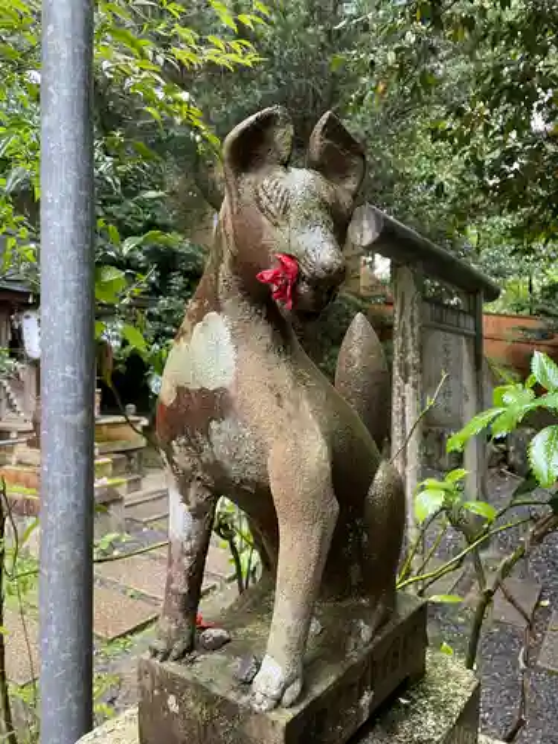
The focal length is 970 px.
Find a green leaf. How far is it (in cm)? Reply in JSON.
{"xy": [472, 429], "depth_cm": 118.7}
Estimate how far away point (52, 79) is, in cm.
103.9
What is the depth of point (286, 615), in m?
1.010
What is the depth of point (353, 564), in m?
1.166
